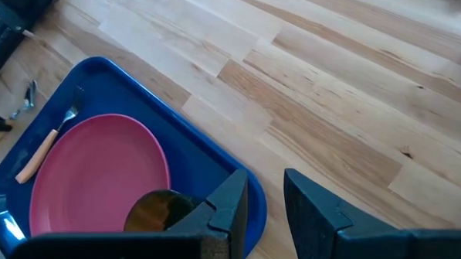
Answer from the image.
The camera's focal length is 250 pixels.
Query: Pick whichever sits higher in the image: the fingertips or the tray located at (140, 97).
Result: The tray located at (140, 97)
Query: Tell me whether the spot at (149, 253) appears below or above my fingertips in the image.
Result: Below
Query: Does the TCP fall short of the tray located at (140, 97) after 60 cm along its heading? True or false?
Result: False
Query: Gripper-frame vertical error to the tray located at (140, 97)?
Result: Down: 3.6 cm
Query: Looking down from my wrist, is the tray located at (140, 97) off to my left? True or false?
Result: True
